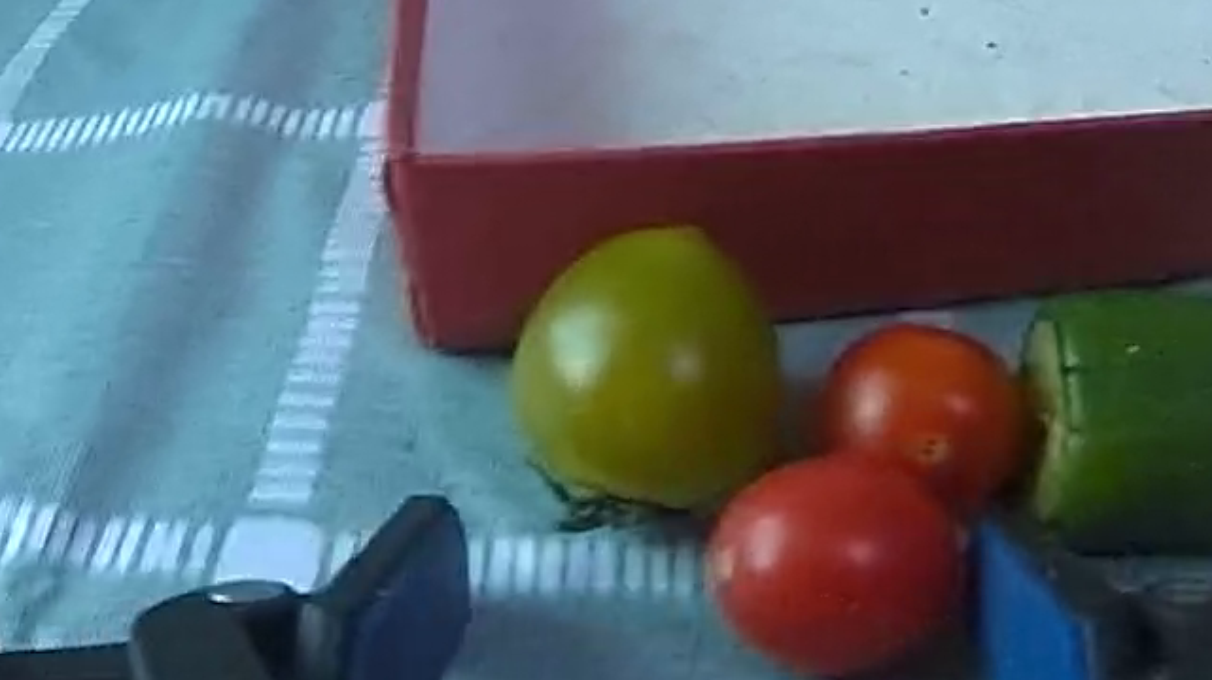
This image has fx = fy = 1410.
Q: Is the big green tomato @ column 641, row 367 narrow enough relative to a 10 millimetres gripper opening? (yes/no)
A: No.
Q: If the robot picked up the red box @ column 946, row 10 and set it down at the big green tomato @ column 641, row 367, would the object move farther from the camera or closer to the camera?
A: Closer.
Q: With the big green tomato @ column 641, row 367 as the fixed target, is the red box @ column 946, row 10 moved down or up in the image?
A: Down.
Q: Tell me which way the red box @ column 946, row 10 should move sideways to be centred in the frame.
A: Left.
